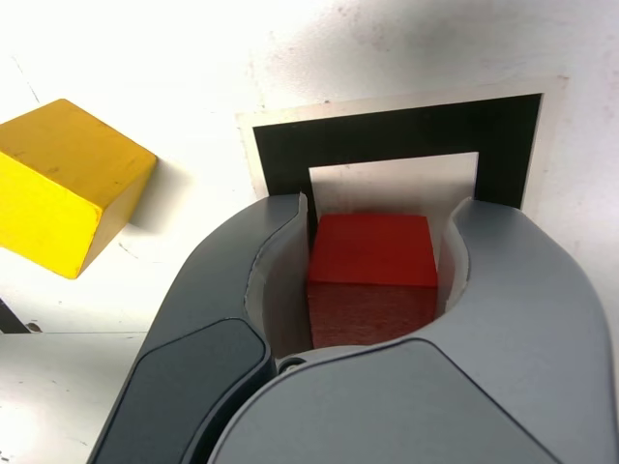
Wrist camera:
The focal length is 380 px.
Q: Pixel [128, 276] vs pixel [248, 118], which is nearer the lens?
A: It looks like pixel [248, 118] is nearer.
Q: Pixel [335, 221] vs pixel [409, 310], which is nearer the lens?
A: It looks like pixel [409, 310] is nearer.
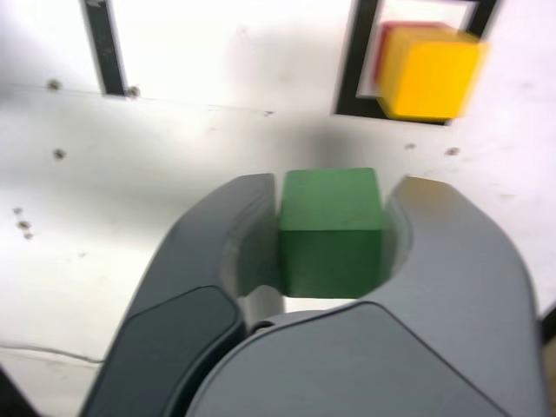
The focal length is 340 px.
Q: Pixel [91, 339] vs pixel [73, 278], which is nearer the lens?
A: It looks like pixel [73, 278] is nearer.
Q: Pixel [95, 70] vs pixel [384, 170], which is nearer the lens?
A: It looks like pixel [95, 70] is nearer.
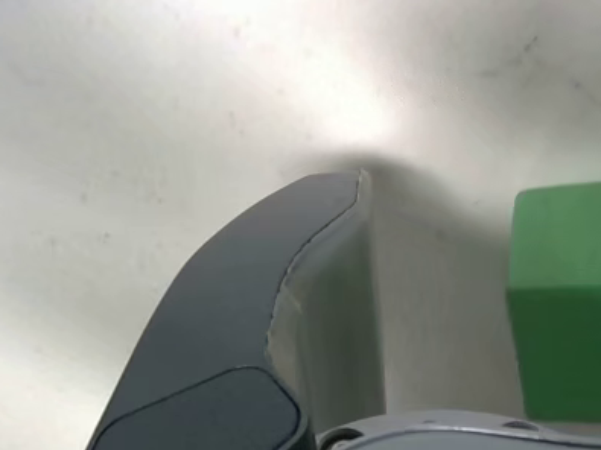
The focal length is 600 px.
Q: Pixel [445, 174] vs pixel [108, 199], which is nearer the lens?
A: It looks like pixel [445, 174] is nearer.
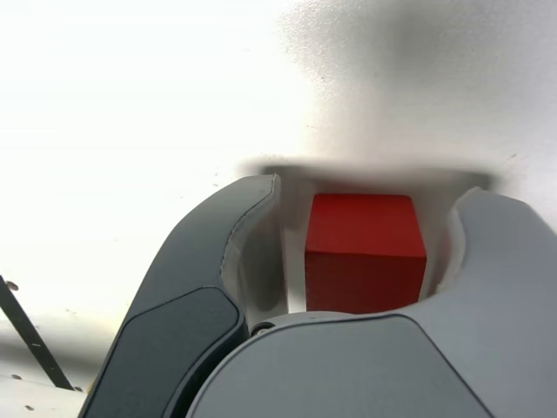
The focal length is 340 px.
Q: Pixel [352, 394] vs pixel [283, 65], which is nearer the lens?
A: It looks like pixel [352, 394] is nearer.
